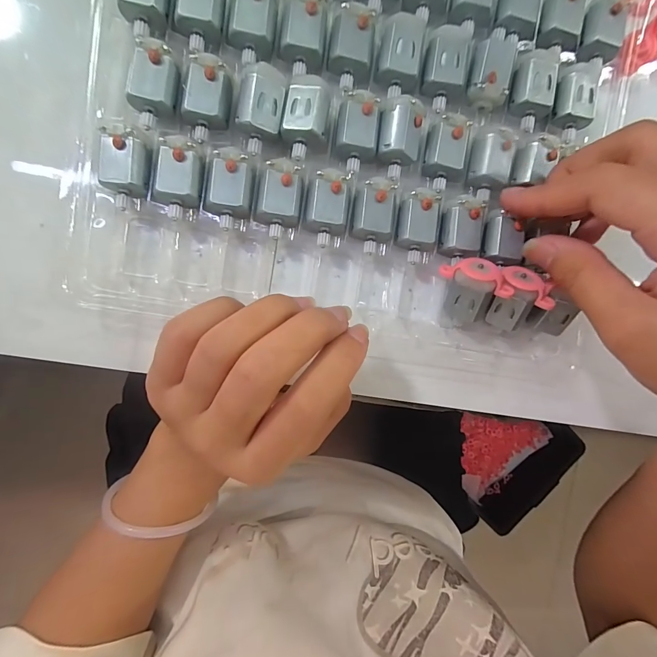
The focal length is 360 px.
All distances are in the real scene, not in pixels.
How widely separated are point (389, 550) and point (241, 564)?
0.101m

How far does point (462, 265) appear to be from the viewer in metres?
0.168

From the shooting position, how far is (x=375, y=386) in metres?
0.190

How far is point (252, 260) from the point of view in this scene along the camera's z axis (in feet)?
0.584

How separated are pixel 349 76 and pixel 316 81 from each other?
1.9cm

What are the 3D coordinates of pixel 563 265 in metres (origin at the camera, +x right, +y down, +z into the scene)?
(0.102, -0.027, 0.158)

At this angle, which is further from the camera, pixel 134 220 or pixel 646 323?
pixel 134 220

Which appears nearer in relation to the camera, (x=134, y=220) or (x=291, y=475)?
(x=134, y=220)

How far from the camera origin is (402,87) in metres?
0.170

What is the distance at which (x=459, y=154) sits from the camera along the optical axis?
170 mm

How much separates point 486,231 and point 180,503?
213 millimetres

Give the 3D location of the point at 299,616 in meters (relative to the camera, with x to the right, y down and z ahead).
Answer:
(-0.016, 0.160, 0.201)

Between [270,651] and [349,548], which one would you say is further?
[349,548]

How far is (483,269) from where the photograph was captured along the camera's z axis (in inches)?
6.53

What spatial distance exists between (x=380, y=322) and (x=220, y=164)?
105 mm

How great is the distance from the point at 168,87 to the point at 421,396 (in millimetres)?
186

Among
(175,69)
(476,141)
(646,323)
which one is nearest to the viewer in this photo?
(646,323)

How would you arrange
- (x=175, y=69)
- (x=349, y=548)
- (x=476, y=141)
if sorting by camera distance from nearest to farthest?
(x=175, y=69) < (x=476, y=141) < (x=349, y=548)

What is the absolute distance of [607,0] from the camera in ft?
0.566

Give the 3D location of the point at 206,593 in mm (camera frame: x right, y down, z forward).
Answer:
(-71, 155, 212)

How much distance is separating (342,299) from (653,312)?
0.398 ft

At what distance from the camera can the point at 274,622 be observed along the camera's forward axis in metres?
0.194

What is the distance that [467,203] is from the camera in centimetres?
17.1
